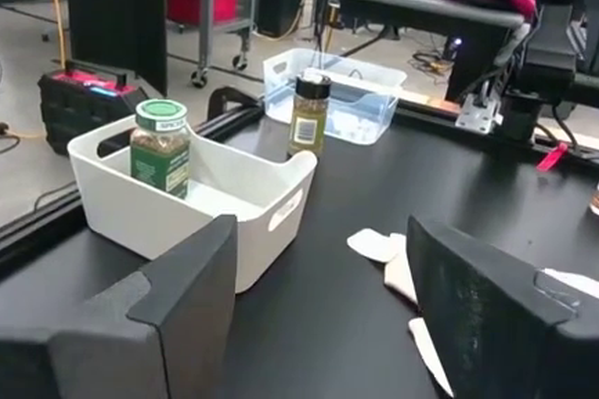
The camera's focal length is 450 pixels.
forward distance from fingertips along the tool axis to the green-lidded jar at (161, 135): 280 millimetres.
fingertips to the black-lidded spice jar at (311, 82): 442 millimetres.
the green-lidded jar at (161, 135) side relative to gripper (left/right): Left.
